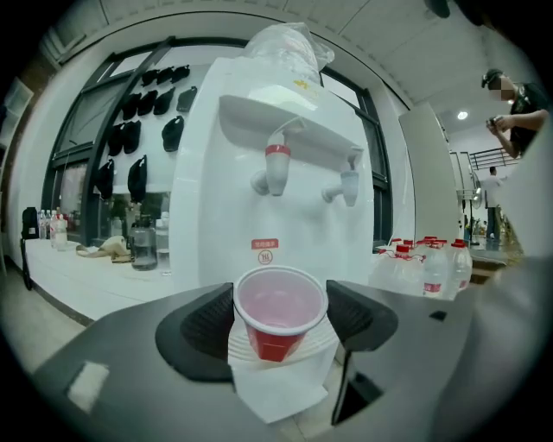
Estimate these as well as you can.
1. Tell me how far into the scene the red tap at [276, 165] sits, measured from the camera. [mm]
~112 millimetres.
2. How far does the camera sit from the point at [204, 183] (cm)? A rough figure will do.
~11 centimetres.
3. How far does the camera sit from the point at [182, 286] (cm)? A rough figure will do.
~10 centimetres.
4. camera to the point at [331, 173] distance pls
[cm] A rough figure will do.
~21 centimetres.
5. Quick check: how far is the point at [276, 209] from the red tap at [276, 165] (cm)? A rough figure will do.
~7 centimetres.
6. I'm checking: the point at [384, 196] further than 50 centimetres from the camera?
Yes.
